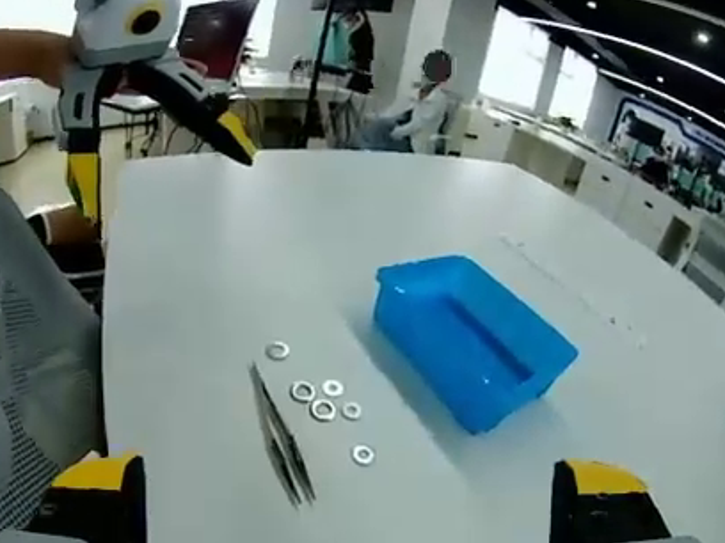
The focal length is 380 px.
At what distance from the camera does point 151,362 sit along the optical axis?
25.9 cm

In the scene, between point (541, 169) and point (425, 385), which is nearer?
point (425, 385)

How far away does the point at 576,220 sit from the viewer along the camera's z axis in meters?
0.839

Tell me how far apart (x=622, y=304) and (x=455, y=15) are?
4.350 metres

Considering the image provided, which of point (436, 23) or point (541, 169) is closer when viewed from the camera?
point (541, 169)

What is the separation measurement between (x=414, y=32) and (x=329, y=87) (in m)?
2.655

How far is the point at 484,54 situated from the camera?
4027mm

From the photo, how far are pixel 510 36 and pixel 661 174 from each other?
2.854 m

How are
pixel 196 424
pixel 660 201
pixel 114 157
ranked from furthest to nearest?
pixel 114 157 → pixel 660 201 → pixel 196 424

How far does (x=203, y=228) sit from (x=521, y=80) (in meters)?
5.838

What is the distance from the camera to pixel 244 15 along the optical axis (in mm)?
700

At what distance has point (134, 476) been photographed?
80 mm

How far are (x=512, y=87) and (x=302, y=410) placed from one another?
19.159 feet

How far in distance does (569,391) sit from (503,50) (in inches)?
221.88

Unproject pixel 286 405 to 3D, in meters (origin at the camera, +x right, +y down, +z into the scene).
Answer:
(-0.055, 0.098, 0.258)

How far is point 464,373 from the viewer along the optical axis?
0.262 metres

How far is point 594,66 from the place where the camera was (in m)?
4.928

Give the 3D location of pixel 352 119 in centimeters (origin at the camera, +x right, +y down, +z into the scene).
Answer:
(-6.3, -105.4, 245.4)

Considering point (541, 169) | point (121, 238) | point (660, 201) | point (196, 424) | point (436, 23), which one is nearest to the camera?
point (196, 424)

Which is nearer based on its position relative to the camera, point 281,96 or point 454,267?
point 454,267

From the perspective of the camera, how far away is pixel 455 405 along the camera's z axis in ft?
0.902

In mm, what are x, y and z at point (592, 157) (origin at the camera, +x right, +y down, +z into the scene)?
(1741, -894, 2373)

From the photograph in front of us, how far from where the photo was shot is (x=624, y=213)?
216.5 cm
